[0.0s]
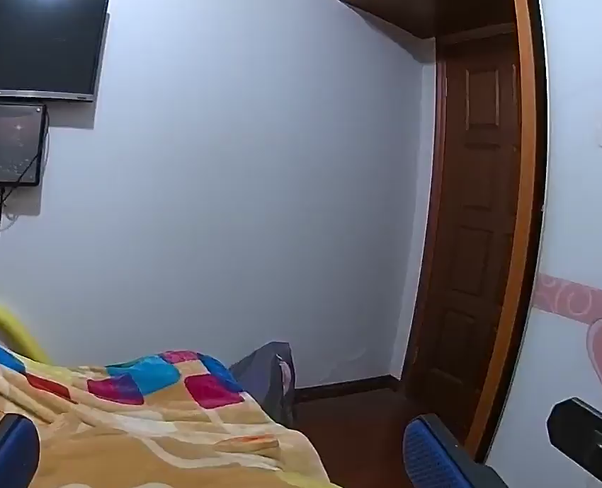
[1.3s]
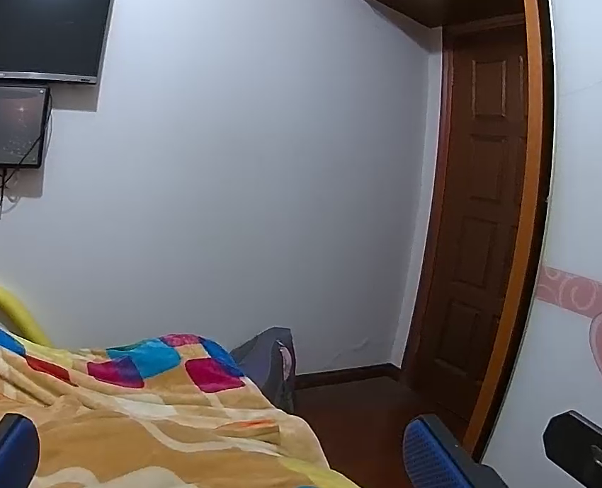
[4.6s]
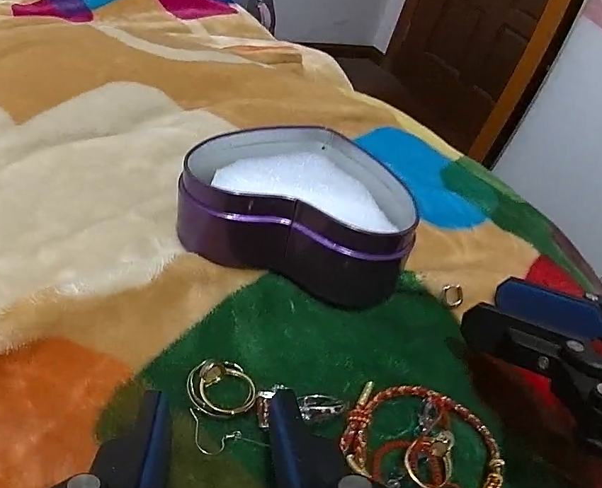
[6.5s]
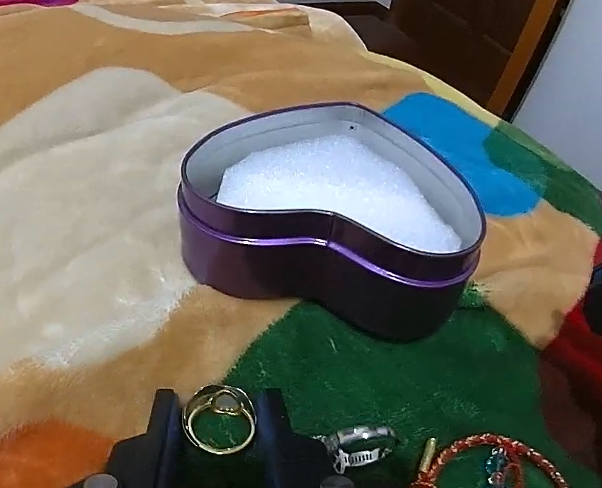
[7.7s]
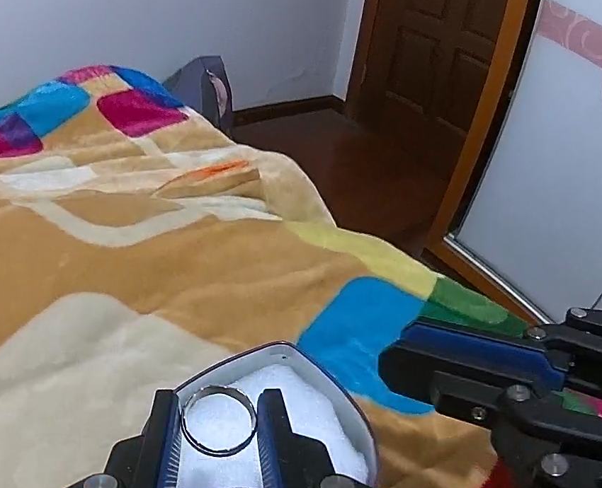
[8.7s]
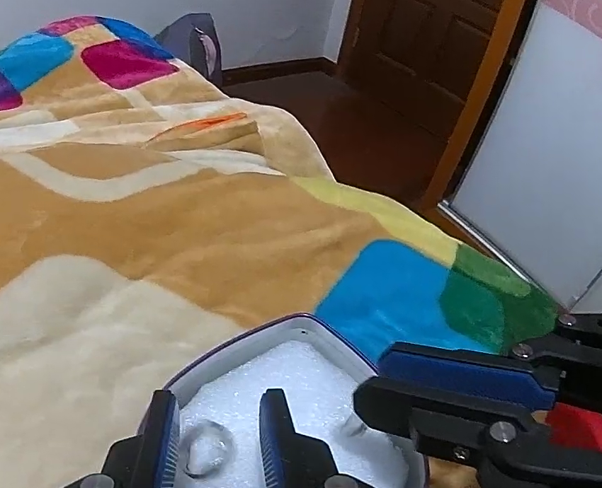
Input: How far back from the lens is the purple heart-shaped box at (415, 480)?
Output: about 0.13 m
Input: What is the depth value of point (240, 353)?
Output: about 0.17 m
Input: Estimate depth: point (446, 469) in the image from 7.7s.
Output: about 0.19 m
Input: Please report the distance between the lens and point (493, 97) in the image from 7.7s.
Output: about 1.01 m
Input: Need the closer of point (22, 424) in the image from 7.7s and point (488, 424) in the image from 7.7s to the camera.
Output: point (488, 424) in the image from 7.7s
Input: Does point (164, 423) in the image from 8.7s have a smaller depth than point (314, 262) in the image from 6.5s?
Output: yes
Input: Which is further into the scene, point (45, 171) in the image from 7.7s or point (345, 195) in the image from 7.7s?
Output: point (345, 195) in the image from 7.7s
